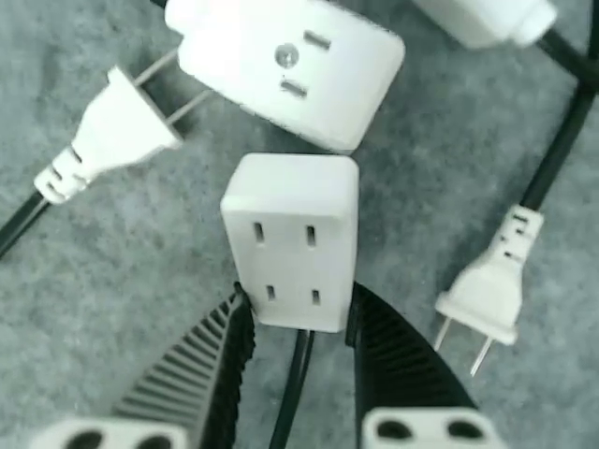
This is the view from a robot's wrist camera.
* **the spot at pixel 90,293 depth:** 128 millimetres
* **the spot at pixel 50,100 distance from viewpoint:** 114 millimetres
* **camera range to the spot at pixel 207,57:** 100 millimetres
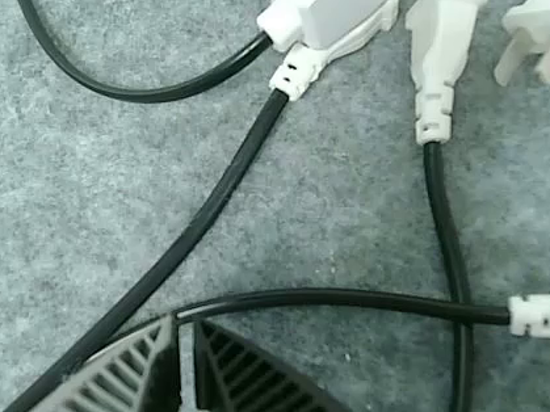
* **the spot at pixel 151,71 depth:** 181 millimetres
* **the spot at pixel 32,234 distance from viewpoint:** 172 millimetres
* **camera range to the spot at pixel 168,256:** 161 millimetres
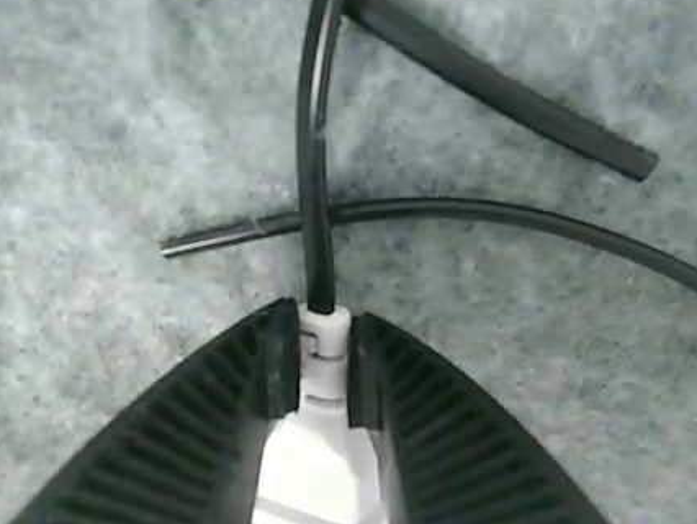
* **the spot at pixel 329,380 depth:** 124 millimetres
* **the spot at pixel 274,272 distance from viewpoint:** 124 millimetres
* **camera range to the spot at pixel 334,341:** 122 millimetres
